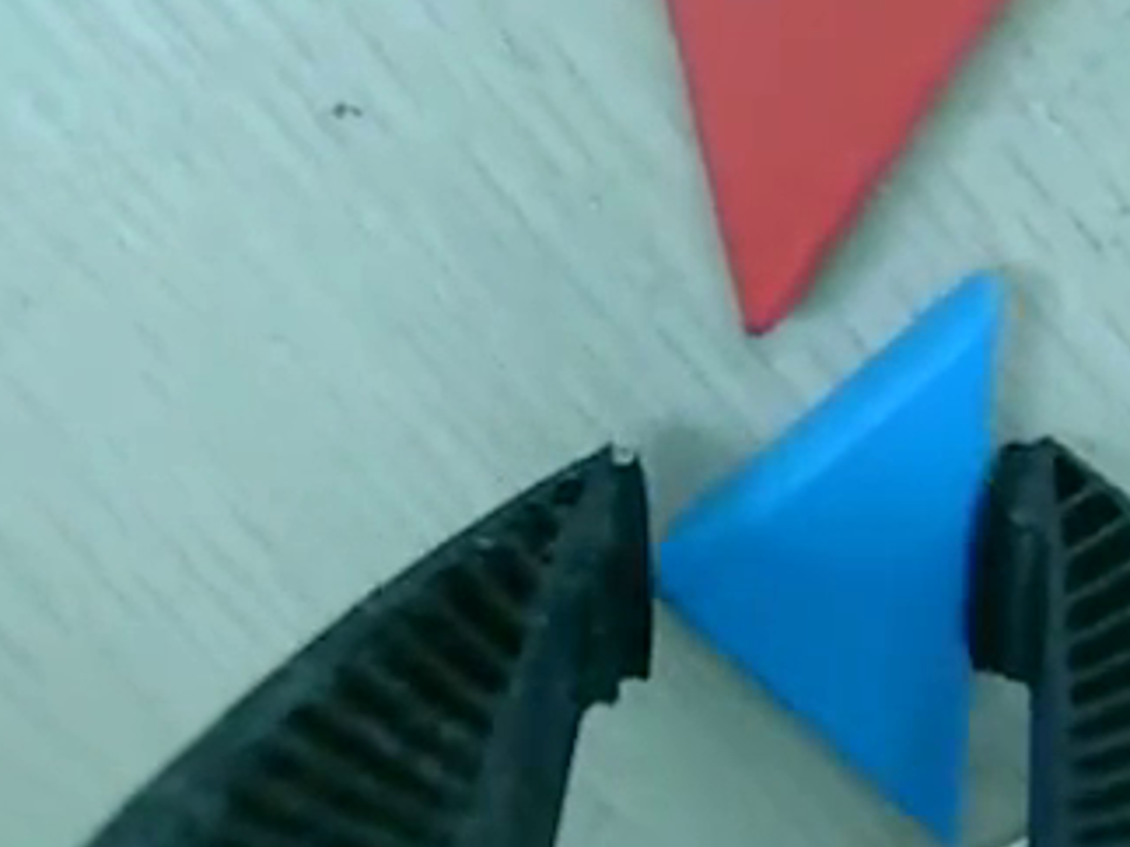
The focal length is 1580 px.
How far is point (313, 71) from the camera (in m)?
0.113
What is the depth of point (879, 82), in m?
0.108
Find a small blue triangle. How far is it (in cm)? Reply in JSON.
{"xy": [844, 603], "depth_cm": 11.9}
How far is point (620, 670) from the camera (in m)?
0.120
